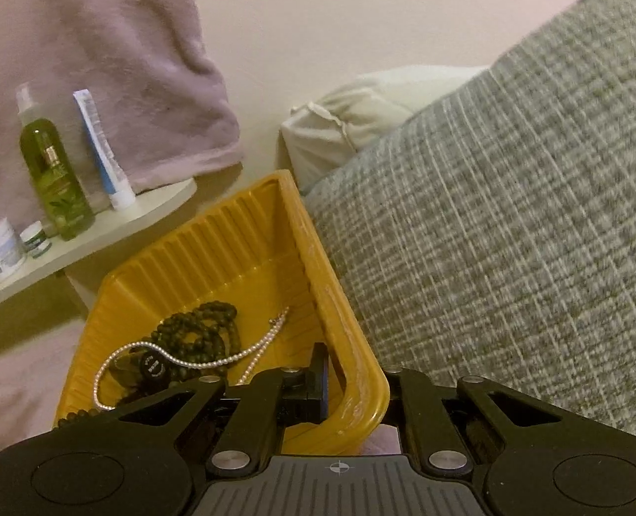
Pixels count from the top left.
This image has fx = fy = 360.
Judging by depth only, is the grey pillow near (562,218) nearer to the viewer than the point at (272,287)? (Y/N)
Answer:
Y
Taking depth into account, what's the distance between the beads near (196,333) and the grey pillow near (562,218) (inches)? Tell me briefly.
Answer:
Around 10.0 inches, point to point.
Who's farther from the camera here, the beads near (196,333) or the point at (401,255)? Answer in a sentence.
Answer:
The beads near (196,333) are farther.
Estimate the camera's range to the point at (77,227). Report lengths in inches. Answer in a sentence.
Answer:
The depth is 13.1 inches.
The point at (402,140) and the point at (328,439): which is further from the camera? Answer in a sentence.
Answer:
The point at (402,140) is the farther one.
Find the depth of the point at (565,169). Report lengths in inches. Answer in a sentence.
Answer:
It's roughly 6.3 inches from the lens.
